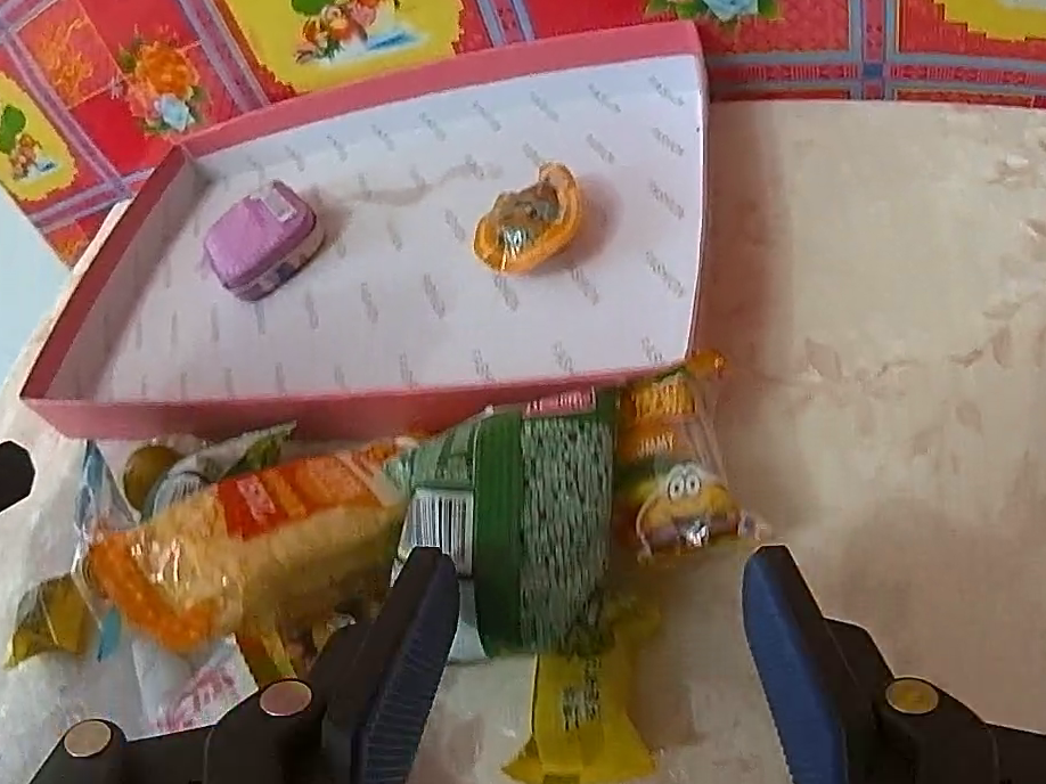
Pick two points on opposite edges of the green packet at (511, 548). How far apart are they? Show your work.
Physical size ≈ 4.9 cm
Opposite edges: (501, 410), (519, 652)
Size in pixels = √((519 - 501)² + (652 - 410)²) = 243 px
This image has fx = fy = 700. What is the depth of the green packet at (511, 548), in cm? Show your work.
Distance = focal length × physical size / size in pixels = 700 × 4.9 / 243 = 14.1 cm
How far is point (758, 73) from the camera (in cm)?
26.2
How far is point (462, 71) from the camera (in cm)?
27.7
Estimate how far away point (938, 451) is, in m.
0.162
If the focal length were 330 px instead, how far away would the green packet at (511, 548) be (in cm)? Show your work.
Distance = focal length × physical size / size in pixels = 330 × 4.9 / 243 = 6.7 cm
